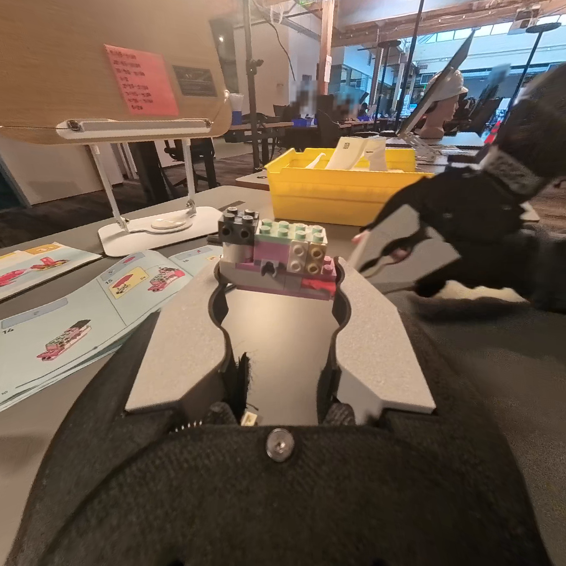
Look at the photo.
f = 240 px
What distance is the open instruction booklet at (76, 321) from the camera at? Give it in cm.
Looks like 24.1 centimetres.

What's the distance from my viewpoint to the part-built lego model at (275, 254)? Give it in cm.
10.7 centimetres or so.

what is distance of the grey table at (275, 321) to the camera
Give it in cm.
It's roughly 24.4 centimetres from the lens.

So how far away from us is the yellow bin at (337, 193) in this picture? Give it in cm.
The camera is 42.3 centimetres from the yellow bin at (337, 193).

